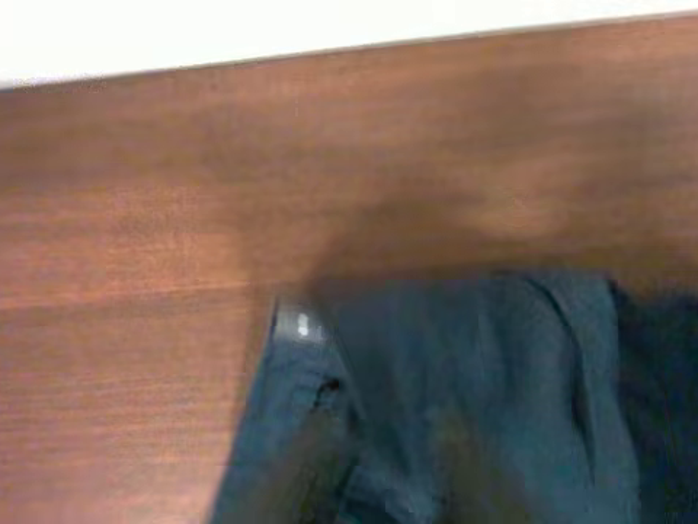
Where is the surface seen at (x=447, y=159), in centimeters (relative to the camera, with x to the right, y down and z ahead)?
(6.0, -6.2, 28.4)

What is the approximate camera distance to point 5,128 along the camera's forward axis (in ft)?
1.048

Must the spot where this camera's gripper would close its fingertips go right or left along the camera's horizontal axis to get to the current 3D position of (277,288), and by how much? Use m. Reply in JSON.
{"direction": "left", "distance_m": 0.049}

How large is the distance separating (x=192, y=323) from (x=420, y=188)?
0.160 metres

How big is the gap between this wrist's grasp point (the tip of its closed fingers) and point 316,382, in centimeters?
18.8

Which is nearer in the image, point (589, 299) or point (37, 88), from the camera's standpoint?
point (589, 299)

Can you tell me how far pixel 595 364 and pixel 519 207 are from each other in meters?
0.100

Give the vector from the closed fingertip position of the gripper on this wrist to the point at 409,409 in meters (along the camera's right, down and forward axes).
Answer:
(0.028, 0.051, 0.173)

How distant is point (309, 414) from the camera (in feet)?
0.900

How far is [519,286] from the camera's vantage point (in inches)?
10.48

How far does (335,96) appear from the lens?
296 mm

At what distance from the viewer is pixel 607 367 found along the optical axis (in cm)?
25.2

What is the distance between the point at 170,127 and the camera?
1.005 ft

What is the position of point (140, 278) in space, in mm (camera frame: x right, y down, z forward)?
(-127, 10, 299)

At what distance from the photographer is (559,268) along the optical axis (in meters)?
0.270

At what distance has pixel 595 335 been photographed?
255mm

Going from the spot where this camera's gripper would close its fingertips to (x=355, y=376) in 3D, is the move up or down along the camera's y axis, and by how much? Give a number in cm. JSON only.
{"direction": "down", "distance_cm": 3.2}

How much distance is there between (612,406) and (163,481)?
0.262 m

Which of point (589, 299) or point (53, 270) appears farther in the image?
point (53, 270)

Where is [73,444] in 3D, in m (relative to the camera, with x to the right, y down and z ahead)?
(-0.164, 0.109, 0.293)

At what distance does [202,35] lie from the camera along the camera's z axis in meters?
0.289

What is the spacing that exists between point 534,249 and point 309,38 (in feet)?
0.623

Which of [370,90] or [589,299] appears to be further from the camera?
[370,90]

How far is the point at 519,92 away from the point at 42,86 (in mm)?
305

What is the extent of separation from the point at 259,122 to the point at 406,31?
10.8cm
